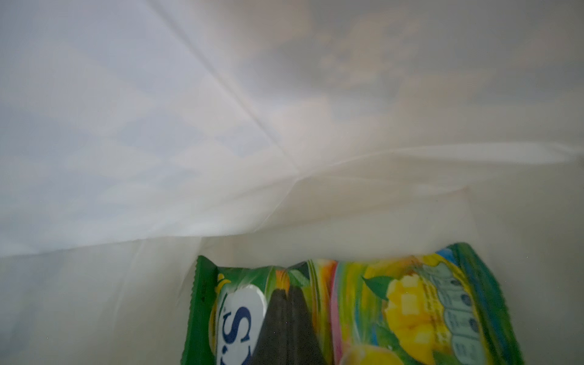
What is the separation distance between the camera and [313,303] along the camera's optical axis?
0.097m

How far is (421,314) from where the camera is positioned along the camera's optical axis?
8.6 cm

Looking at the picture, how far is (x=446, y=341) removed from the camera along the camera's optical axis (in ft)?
0.266

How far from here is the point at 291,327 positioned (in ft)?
0.225

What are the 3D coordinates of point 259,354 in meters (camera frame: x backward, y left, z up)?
(-0.059, 0.008, -0.047)

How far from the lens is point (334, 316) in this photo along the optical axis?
0.307 ft

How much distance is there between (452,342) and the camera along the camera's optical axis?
81 millimetres

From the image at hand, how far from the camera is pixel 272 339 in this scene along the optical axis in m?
0.064

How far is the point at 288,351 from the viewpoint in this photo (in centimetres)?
6.1

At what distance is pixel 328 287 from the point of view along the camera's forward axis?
0.327 feet
